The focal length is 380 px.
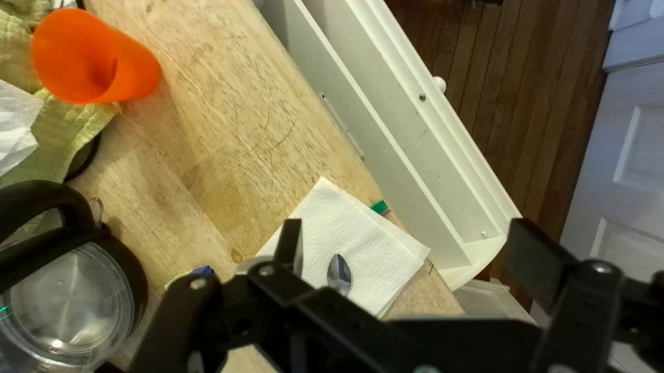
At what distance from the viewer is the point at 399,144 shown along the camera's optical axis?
1.731 ft

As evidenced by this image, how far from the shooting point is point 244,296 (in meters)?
0.111

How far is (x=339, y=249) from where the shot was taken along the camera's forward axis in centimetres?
41.1

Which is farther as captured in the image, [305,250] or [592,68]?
[592,68]

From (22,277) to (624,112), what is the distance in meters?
1.385

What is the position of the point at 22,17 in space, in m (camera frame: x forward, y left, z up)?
(0.378, 0.310, 0.170)

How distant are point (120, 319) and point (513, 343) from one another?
1.407ft

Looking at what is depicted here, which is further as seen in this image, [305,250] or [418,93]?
[418,93]

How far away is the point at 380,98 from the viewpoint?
0.510 m

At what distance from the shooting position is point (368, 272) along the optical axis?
41.1 centimetres

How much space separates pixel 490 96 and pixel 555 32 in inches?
10.69

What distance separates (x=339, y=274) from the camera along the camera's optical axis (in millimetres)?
404

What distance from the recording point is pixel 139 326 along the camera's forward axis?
0.449m

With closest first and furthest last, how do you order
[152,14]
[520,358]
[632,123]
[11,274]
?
[520,358]
[11,274]
[152,14]
[632,123]

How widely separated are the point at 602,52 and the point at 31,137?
4.812 feet

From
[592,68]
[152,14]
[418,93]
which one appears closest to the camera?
[152,14]

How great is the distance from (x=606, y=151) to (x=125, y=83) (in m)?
1.290

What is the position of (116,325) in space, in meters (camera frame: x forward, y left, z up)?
(0.406, 0.232, -0.145)

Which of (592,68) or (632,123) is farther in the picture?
(592,68)

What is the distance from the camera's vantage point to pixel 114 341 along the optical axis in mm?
406

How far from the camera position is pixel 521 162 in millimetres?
1283

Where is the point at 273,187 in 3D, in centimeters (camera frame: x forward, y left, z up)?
(41.0, 6.6, 0.1)

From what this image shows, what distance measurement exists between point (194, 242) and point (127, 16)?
247 mm
